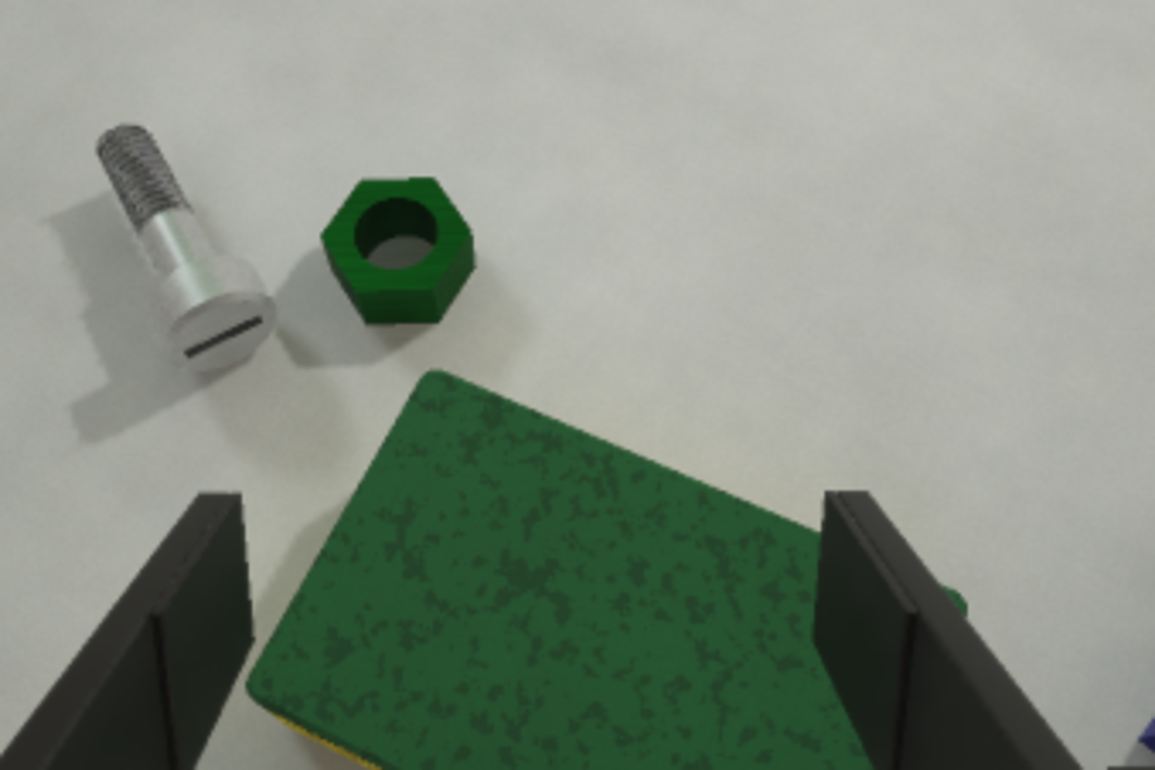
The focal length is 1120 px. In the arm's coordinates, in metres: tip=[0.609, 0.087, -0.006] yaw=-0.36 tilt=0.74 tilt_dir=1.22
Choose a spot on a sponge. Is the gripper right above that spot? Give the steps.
Sponge: pixel (594, 676)
Going straight down, the gripper lands at: (537, 683)
Error right in the picture ≈ 0.008 m
Error up in the picture ≈ 0.001 m
Picture right, in the arm's axes = (cos(yaw), sin(yaw)) = (cos(-0.36), sin(-0.36)) = (0.936, -0.352)
Picture up, in the arm's axes = (-sin(yaw), cos(yaw)) = (0.352, 0.936)
Move = error right × picture right + error up × picture up = 0.008 × (0.936, -0.352) + 0.001 × (0.352, 0.936) = (0.008, -0.002) m
New position = tip + move = (0.609, 0.087) + (0.008, -0.002) = (0.617, 0.085) m
Length of the move = √(0.008² + (-0.002)²) = 0.008 m
Lined up (within 0.02 m)? 0.008 < 0.02, so yes
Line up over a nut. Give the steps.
Nut: pixel (386, 223)
Going straight down, the gripper lands at: (537, 683)
Error right in the picture ≈ -0.030 m
Error up in the picture ≈ 0.097 m
Picture right, in the arm's axes = (cos(yaw), sin(yaw)) = (cos(-0.36), sin(-0.36)) = (0.936, -0.352)
Picture up, in the arm's axes = (-sin(yaw), cos(yaw)) = (0.352, 0.936)
Move = error right × picture right + error up × picture up = -0.030 × (0.936, -0.352) + 0.097 × (0.352, 0.936) = (0.006, 0.101) m
New position = tip + move = (0.609, 0.087) + (0.006, 0.101) = (0.615, 0.188) m
Length of the move = √(0.006² + 0.101²) = 0.101 m
Lined up before moving (within 0.02 m)? 0.101 ≥ 0.02, so no
